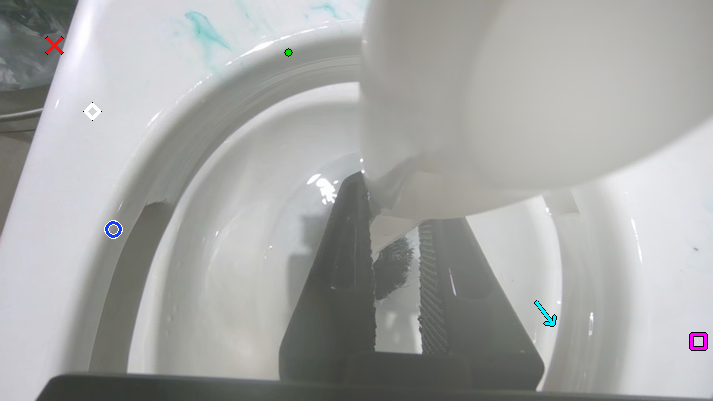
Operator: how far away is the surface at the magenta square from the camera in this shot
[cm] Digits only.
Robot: 19.1
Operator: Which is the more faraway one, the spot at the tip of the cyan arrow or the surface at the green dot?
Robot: spot at the tip of the cyan arrow
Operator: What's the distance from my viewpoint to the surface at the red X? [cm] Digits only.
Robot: 37.4
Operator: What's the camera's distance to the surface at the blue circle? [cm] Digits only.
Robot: 18.5
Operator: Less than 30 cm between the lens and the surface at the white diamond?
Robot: Yes.
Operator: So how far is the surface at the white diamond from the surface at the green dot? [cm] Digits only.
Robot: 10.3
